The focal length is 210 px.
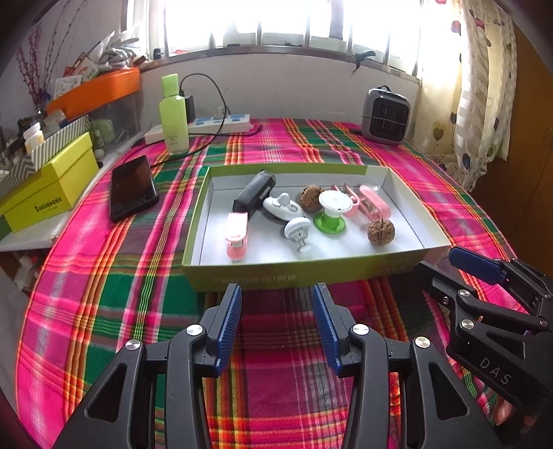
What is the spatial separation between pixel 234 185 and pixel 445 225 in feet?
0.975

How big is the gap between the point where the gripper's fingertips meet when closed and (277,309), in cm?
3.3

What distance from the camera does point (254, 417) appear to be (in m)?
0.097

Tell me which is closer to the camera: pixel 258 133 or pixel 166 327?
pixel 166 327

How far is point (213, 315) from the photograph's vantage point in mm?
89

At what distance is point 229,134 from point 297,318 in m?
0.404

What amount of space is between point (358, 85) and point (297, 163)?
532 mm

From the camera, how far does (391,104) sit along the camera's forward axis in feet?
1.187

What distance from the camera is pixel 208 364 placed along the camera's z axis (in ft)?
0.210

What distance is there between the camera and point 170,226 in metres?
0.212

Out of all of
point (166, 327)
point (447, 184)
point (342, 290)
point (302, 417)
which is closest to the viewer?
point (302, 417)

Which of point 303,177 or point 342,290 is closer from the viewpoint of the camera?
point 342,290

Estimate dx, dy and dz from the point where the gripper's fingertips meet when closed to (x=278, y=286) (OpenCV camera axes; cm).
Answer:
(0.2, 0.6, 3.3)

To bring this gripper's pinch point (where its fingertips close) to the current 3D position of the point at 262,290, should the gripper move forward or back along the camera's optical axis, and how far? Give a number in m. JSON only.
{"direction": "forward", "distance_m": 0.036}

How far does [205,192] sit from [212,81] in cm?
48.4

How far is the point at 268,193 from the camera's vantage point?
23.4cm

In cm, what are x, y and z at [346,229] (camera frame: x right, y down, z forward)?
(7.3, -0.5, 21.6)

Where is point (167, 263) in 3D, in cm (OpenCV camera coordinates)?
(-10.2, 2.7, 17.9)

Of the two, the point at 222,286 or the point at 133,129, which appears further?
the point at 133,129

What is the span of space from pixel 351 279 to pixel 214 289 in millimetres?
113

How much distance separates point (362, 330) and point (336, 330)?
11 millimetres

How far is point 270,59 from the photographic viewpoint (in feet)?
1.502

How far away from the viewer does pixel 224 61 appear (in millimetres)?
447

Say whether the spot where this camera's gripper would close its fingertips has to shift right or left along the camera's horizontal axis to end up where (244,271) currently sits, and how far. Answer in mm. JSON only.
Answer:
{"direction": "left", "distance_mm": 22}

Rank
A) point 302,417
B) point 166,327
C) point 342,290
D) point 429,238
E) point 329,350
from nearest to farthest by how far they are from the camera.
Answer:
point 329,350 < point 302,417 < point 166,327 < point 342,290 < point 429,238

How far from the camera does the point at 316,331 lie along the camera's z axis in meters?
0.143

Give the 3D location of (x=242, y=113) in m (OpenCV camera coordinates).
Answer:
(-0.101, -0.366, 0.565)
